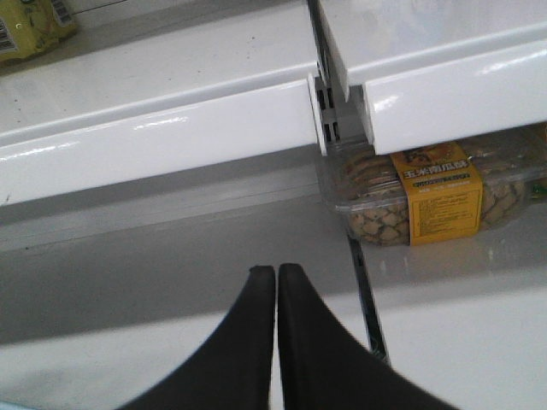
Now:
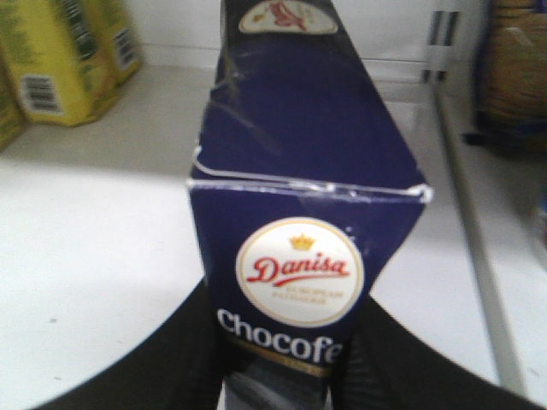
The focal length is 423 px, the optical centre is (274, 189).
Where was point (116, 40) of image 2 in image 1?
[53, 2]
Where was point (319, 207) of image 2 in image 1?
out of view
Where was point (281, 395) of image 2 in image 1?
out of view
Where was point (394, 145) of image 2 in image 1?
moved
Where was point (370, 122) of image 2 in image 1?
moved
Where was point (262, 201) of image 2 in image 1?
out of view
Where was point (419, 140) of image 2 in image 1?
out of view
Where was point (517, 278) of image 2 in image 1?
out of view
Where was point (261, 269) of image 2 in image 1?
out of view
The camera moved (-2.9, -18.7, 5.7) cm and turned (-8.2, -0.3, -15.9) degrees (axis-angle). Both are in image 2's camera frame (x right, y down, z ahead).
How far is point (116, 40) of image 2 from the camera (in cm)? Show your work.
In image 1: (53, 2)
Lens distortion: small
With the camera's turn undone = (53, 2) rotated by (8.2, 0.3, 15.9) degrees = (110, -135)
Shift in y = -135 − 40 = -175 px
Pixels from centre = -135 − 189 = -324 px
Depth = (focal length × move down − pixels from centre × move ahead) ÷ shift = (423 × (-18.7) − (-324) × 5.7) ÷ (-175) = (-7910.1 − (-1846.8)) ÷ (-175) = -6063.3 ÷ (-175) = 34.6 cm
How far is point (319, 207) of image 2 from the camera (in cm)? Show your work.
In image 1: out of view, so can't triangulate
Depth ≈ 6.6 cm
